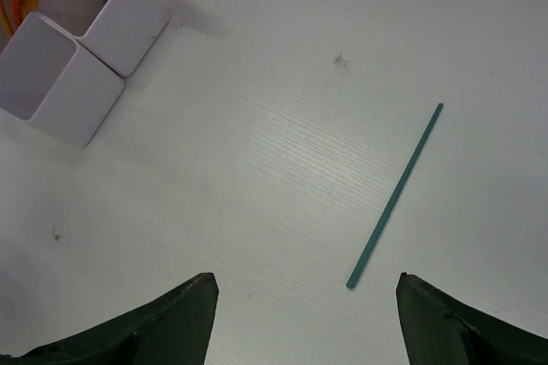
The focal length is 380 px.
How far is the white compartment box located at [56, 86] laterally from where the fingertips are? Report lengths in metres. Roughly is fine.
left: 0.24

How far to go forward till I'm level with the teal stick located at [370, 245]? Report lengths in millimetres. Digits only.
128

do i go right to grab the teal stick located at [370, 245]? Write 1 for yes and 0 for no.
1

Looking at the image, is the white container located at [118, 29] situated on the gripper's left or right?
left

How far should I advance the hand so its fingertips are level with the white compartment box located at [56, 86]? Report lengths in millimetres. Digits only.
252

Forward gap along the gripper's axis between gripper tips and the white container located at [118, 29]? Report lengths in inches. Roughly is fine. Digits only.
13

